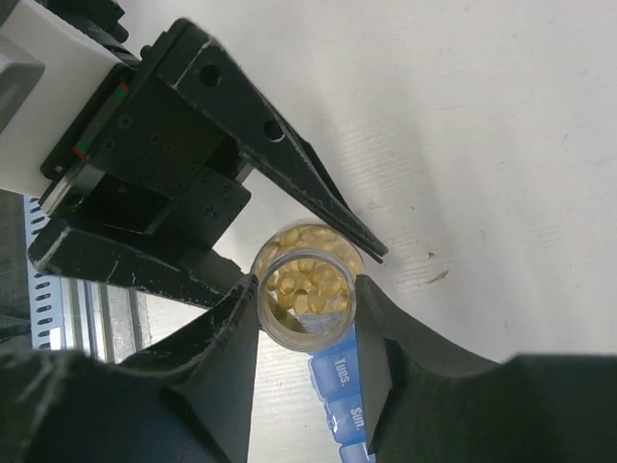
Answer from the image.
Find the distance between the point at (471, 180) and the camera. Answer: Roughly 10.7 in.
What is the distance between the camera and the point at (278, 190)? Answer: Roughly 12.2 in.
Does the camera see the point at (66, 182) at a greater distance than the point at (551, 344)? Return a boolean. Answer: False
